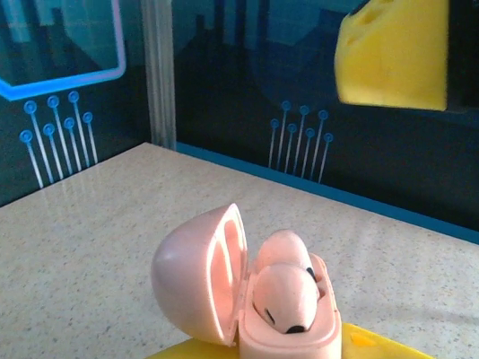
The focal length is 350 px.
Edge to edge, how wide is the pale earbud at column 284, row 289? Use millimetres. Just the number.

12

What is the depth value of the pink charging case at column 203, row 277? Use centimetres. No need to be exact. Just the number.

6

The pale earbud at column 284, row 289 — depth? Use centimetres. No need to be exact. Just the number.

7

